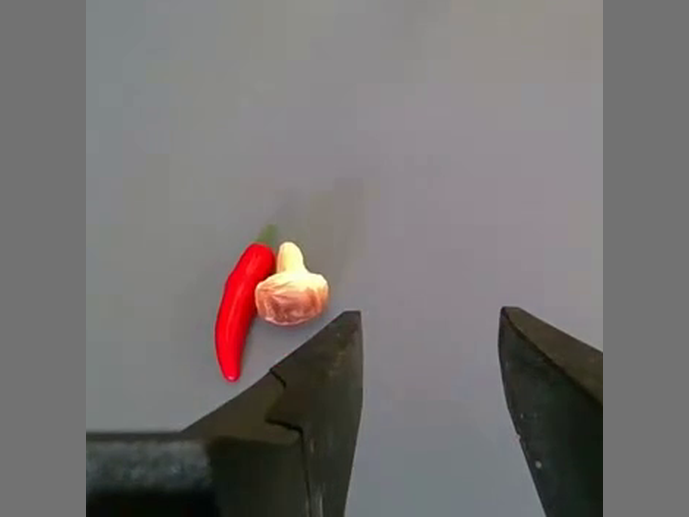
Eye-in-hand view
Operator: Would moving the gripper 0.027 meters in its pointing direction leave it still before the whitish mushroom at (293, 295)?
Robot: yes
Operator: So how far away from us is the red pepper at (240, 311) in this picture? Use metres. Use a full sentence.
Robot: The red pepper at (240, 311) lies at roughly 0.185 meters from the camera.
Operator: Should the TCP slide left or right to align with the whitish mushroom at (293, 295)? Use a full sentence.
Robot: Relative to my fingers, the whitish mushroom at (293, 295) is on my left.
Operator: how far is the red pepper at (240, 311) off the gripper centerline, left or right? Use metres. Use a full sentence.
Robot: Centering the tool tip on the red pepper at (240, 311) calls for a sideways translation of 0.065 meters to the left.
